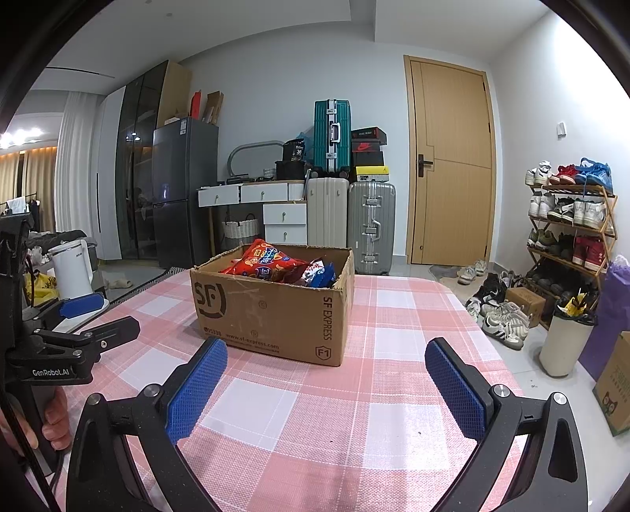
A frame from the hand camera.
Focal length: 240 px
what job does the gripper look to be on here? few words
packing or unpacking snack bags
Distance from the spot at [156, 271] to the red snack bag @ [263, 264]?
approx 106 in
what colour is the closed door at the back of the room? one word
brown
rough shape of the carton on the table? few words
rectangular, open at the top
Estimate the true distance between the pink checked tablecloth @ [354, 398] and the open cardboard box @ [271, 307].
~6 in
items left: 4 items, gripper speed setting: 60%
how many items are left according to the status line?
There are 4 items left.
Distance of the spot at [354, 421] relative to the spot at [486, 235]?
Just about 114 in.
